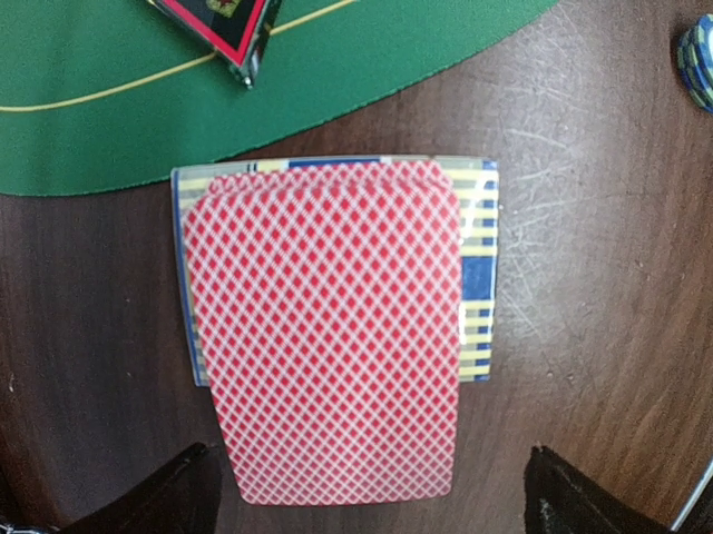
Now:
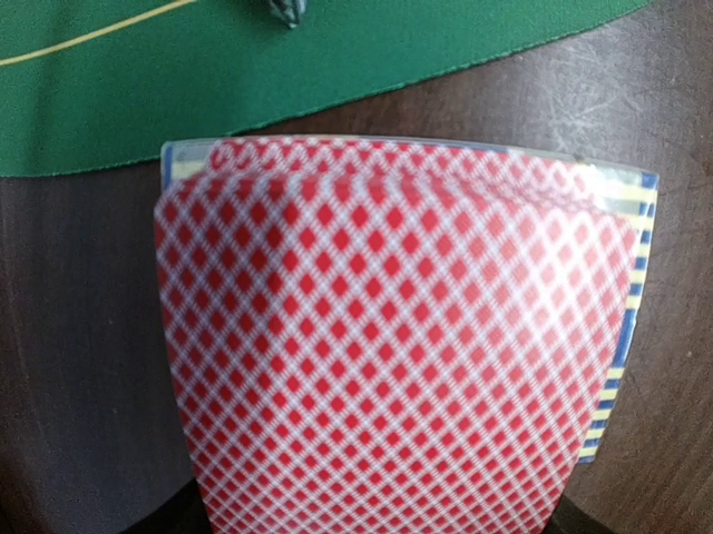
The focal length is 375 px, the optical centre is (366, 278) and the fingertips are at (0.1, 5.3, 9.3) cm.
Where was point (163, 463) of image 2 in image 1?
[166, 417]
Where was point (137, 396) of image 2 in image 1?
[147, 358]
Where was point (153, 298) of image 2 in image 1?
[162, 279]
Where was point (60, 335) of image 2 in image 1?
[85, 315]
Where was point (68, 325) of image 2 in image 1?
[92, 306]
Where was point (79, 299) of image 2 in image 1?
[101, 285]
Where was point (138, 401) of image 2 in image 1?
[148, 361]
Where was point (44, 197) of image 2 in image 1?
[56, 210]
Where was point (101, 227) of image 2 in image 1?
[120, 230]
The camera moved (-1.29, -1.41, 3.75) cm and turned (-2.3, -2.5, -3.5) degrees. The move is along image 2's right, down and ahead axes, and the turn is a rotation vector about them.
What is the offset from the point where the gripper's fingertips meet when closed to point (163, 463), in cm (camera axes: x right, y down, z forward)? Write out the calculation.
In image 1: (166, 417)
Lens distortion: too large to triangulate
Estimated depth ≈ 9.9 cm
Right of the camera ≈ -6.5 cm
Down from the camera ≈ 6.0 cm
From the fingertips = (right, down, depth) - fingertips = (-6.5, 6.0, 9.9) - (0.1, 5.3, 9.3) = (-6.6, 0.7, 0.6) cm
Between the fingers? no
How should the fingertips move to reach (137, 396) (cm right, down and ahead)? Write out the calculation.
In image 1: (147, 358)
Lens distortion: too large to triangulate
Estimated depth ≈ 9.2 cm
Right of the camera ≈ -6.7 cm
Down from the camera ≈ 3.5 cm
From the fingertips = (right, down, depth) - fingertips = (-6.7, 3.5, 9.2) - (0.1, 5.3, 9.3) = (-6.8, -1.8, -0.1) cm
Between the fingers? no
